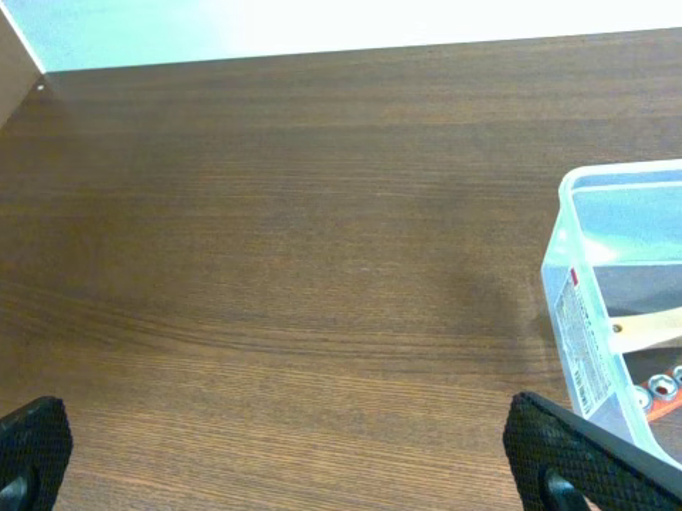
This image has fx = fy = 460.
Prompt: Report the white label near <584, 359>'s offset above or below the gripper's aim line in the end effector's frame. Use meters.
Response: It's 0.101 m down in the gripper's frame.

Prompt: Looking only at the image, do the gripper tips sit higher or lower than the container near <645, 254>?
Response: The gripper tips are lower in the image.

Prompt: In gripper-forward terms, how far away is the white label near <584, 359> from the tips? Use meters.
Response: The white label near <584, 359> is 0.145 m ahead.

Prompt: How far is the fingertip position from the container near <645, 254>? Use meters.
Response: 0.372 m away.

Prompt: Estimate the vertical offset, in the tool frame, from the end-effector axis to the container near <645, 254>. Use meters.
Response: Move 0.080 m down.

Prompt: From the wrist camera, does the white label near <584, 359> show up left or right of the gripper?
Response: Should be right.

